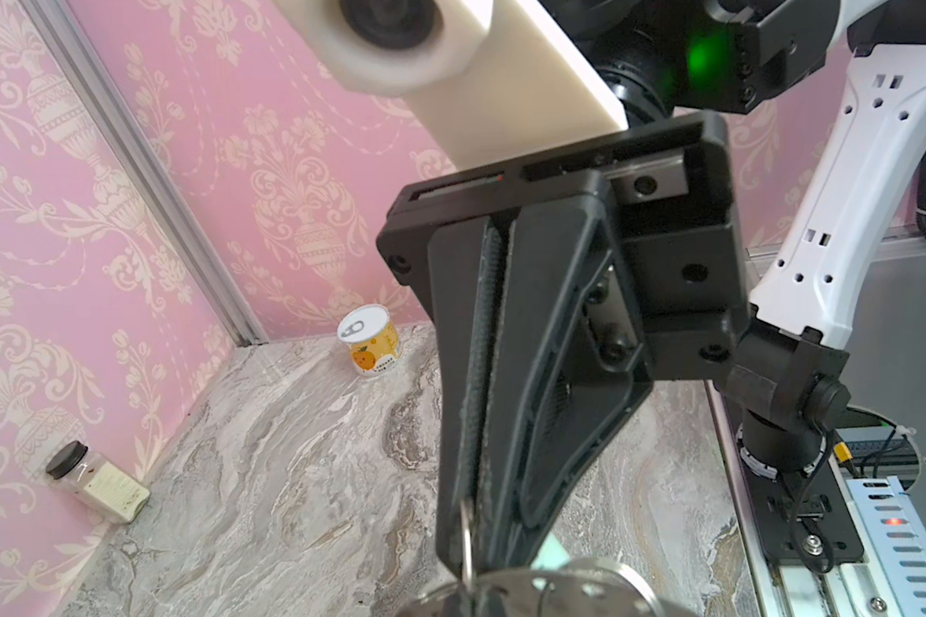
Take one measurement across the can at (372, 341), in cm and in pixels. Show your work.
Actual size ≈ 8.6 cm
Endpoints: (356, 309), (385, 367)
Apparent size = √((385 - 356)² + (367 - 309)²) = 65 px
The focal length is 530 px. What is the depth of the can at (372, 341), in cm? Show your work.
Depth = focal length × actual size / apparent size = 530 × 8.6 / 65 = 70.1 cm
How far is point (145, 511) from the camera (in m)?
0.664
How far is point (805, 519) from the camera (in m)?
0.431
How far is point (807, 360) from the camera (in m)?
0.383
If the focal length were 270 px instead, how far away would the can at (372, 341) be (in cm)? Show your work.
Depth = focal length × actual size / apparent size = 270 × 8.6 / 65 = 35.7 cm
